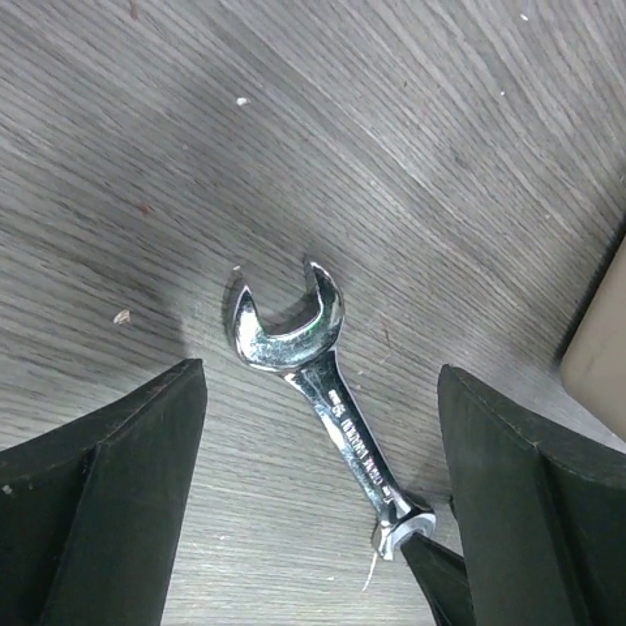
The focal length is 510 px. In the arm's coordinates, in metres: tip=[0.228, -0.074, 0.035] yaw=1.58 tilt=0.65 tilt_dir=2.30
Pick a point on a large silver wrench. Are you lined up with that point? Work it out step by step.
Large silver wrench: at (299, 352)
Going straight down, the gripper lands at: (287, 340)
Error right in the picture ≈ 0.004 m
Error up in the picture ≈ -0.005 m
Picture right, in the arm's axes = (cos(yaw), sin(yaw)) = (cos(1.58), sin(1.58)) = (-0.009, 1.000)
Picture up, in the arm's axes = (-sin(yaw), cos(yaw)) = (-1.000, -0.009)
Move = error right * picture right + error up * picture up = 0.004 * (-0.009, 1.000) + (-0.005) * (-1.000, -0.009) = (0.005, 0.004) m
New position = tip + move = (0.228, -0.074) + (0.005, 0.004) = (0.233, -0.070) m
Length of the move = sqrt(0.005^2 + 0.004^2) = 0.006 m
Lined up (within 0.02 m)? 0.006 < 0.02, so yes
